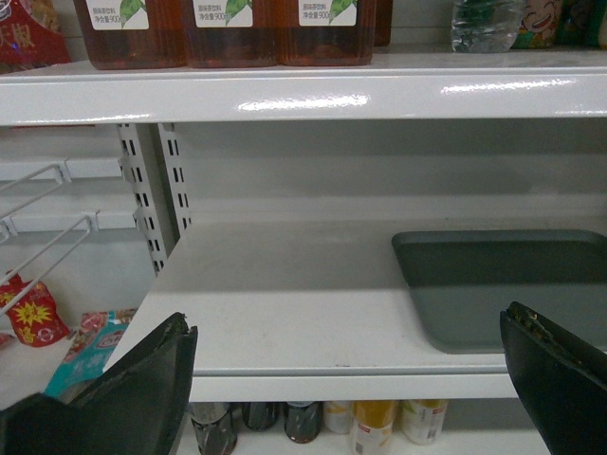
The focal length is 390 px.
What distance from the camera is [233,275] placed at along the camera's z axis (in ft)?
1.82

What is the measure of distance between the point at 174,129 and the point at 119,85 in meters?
0.38

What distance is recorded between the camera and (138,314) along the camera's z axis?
0.49 meters

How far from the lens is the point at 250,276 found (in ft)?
1.81

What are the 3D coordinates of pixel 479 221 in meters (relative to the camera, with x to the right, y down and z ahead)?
(0.290, -0.020, 0.675)

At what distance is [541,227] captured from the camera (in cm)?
65.8

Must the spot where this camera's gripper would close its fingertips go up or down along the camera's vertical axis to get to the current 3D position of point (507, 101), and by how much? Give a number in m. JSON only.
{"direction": "up", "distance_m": 0.110}

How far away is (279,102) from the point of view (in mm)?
256

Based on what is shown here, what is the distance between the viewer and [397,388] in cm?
40.0

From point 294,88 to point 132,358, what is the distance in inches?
8.37

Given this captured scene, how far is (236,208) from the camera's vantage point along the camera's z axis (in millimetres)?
678

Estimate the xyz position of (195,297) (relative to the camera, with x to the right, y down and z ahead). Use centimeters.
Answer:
(-15.9, 8.6, 51.3)

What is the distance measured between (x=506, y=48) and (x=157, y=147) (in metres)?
0.53

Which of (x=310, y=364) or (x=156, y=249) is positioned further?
(x=156, y=249)

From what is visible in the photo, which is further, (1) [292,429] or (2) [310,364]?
(1) [292,429]

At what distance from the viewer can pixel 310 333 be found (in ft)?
1.47

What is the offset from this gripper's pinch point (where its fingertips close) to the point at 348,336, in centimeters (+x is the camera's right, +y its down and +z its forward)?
(3.0, 9.6, 34.1)

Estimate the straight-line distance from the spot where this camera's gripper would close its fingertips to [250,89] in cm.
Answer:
19.9

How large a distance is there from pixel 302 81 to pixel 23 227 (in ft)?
2.09

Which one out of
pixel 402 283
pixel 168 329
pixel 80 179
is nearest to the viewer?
pixel 168 329

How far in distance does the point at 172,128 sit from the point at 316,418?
0.52 meters

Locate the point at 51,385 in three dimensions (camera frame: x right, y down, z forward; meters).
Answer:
(-0.442, 0.257, 0.637)

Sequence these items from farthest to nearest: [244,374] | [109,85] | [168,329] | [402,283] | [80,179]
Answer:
1. [80,179]
2. [402,283]
3. [244,374]
4. [109,85]
5. [168,329]

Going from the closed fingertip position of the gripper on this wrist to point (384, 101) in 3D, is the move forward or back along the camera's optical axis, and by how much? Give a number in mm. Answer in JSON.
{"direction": "forward", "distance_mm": 155}

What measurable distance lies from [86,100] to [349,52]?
0.18 meters

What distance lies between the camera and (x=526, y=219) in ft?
2.22

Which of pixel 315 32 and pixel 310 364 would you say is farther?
pixel 310 364
